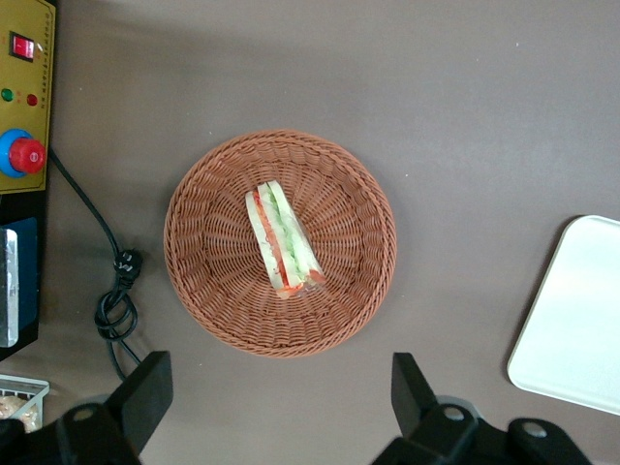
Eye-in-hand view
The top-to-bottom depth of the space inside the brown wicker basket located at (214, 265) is 4.8 centimeters.
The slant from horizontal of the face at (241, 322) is 49°.
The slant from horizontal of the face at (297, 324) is 40°.
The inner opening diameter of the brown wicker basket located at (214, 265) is 27.3 centimeters.
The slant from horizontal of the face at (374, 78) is 0°.
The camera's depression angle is 80°.
